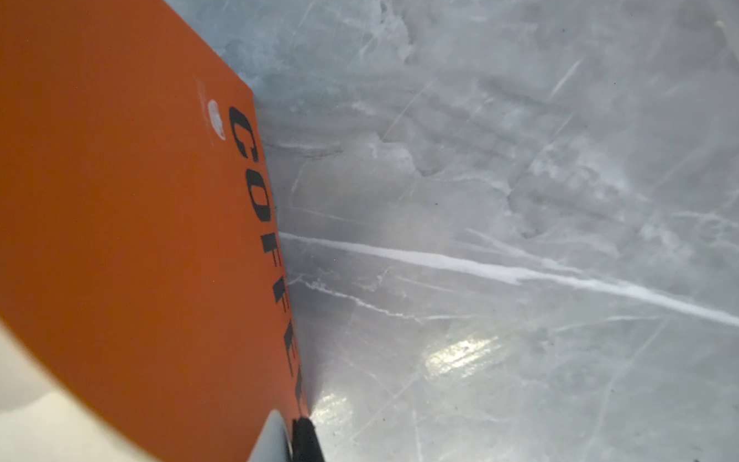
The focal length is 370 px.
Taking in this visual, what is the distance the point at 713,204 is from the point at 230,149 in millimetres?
160

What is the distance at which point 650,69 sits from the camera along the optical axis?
0.485 ft

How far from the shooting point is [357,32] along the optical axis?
0.469ft

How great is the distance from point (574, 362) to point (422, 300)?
5.5 cm

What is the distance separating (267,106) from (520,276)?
4.40 inches

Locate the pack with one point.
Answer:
(35,192)

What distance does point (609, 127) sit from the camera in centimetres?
14.8

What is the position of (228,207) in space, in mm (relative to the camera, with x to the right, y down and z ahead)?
(-37, -6, 92)

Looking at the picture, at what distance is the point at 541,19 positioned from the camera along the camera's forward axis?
0.146 m

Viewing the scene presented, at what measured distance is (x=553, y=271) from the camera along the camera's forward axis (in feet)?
0.487

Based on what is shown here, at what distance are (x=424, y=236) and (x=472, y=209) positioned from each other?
0.76 inches

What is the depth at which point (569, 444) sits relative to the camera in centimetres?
15.1

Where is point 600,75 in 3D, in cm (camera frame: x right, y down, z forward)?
(7.7, -5.0, 14.7)

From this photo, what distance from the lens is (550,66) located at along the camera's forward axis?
0.146m

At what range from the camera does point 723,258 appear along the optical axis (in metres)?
0.151
